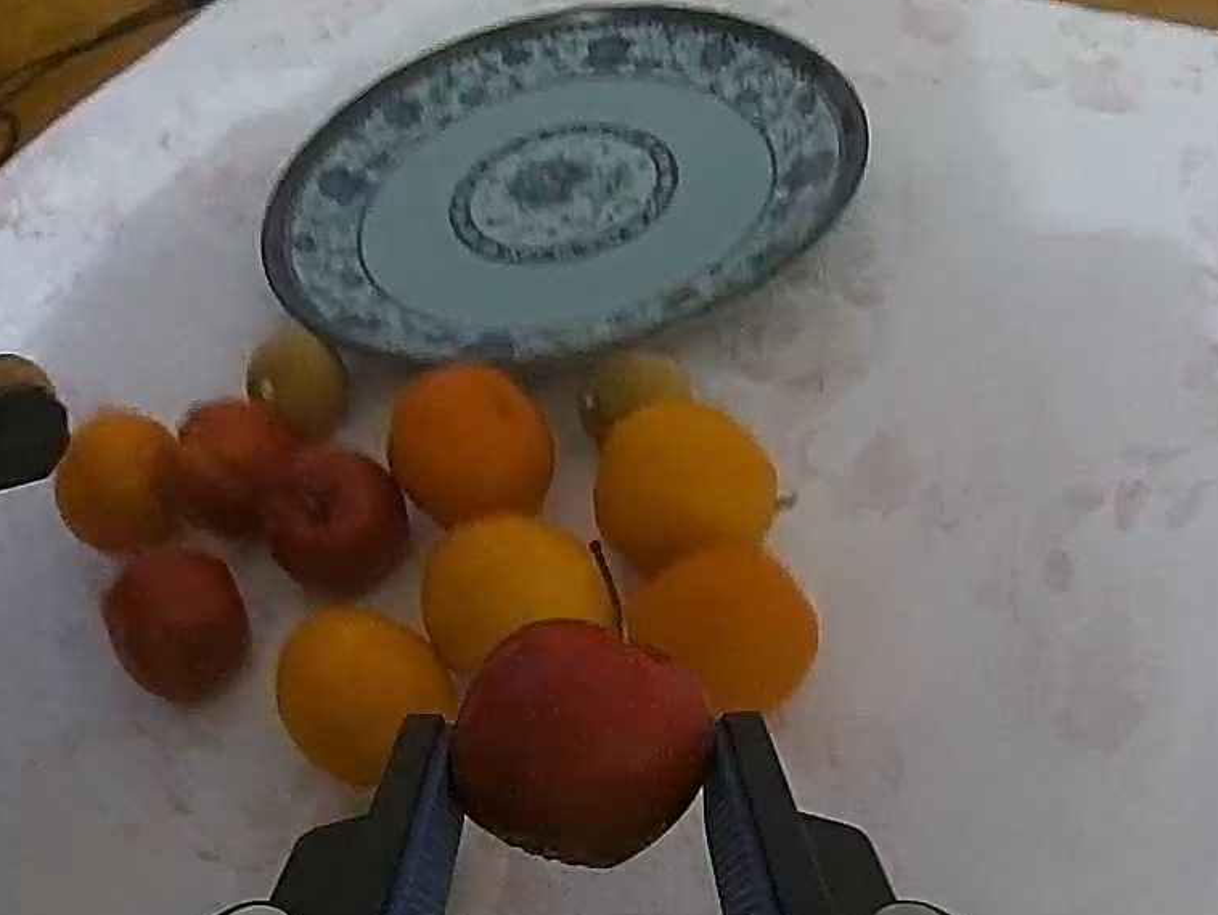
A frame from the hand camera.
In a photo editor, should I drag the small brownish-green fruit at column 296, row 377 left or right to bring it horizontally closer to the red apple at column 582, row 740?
right

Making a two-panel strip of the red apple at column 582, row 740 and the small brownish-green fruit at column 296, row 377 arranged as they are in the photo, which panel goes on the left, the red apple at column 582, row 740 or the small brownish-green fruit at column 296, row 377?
the small brownish-green fruit

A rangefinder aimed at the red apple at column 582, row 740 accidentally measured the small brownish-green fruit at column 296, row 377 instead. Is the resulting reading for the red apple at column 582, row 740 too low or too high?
too high

